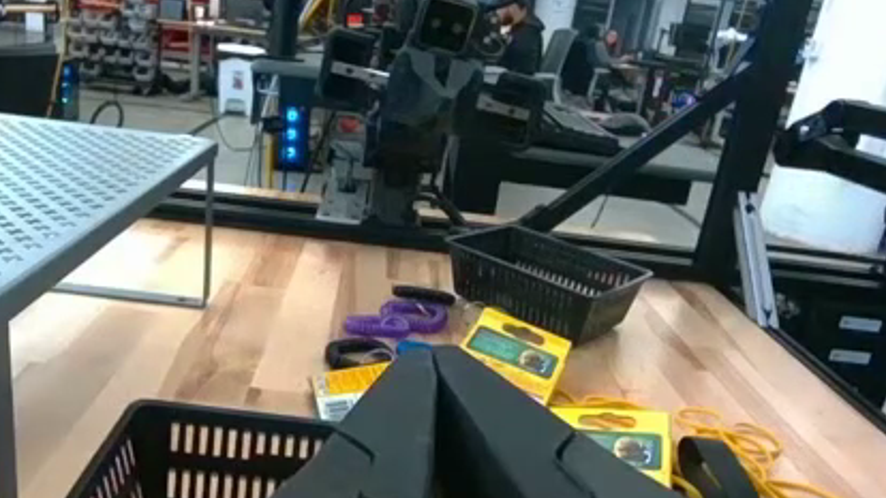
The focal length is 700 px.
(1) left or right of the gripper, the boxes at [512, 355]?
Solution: right
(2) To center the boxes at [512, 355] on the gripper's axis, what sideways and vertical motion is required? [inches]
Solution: 4 inches right / 7 inches down
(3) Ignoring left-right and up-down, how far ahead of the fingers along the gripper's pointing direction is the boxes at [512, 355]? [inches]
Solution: 14 inches
